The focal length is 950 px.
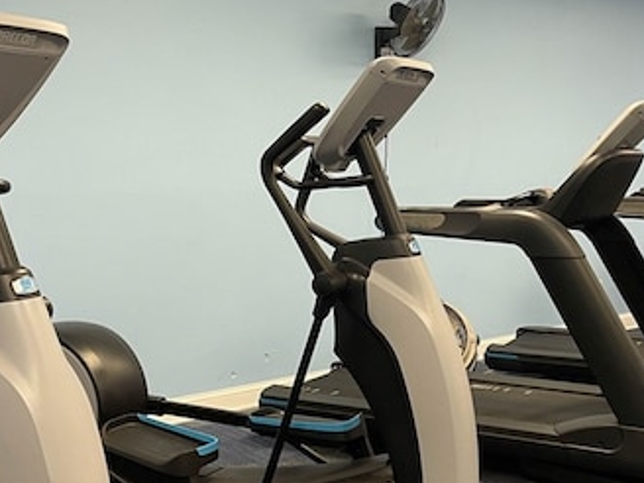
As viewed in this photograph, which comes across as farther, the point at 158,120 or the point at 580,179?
the point at 158,120

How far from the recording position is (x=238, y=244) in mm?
4895

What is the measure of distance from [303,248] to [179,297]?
189cm

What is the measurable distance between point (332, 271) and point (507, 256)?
343 cm

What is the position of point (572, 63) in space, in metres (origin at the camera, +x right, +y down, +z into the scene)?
(1.71, -1.22, 6.33)

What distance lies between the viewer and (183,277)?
473cm

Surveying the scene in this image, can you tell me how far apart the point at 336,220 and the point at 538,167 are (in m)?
1.72

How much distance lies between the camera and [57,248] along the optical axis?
14.2 feet

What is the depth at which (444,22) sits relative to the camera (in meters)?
5.61

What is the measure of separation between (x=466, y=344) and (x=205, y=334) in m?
1.30

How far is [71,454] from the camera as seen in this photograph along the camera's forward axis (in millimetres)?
1973

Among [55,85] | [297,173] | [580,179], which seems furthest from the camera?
[297,173]

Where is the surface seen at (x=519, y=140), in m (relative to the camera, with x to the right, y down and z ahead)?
(1.29, -0.66, 6.08)

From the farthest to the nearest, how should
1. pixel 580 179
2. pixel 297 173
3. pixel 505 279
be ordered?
pixel 505 279 > pixel 297 173 > pixel 580 179

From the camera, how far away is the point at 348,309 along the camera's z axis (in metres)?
2.93

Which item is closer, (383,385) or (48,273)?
(383,385)

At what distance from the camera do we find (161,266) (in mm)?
4651

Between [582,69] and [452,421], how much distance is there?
424cm

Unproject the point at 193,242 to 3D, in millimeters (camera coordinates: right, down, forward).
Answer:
(-623, 2, 4743)

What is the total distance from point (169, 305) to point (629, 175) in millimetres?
2293

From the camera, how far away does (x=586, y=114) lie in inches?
254

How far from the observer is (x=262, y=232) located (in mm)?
4967

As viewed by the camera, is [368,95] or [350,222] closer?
[368,95]
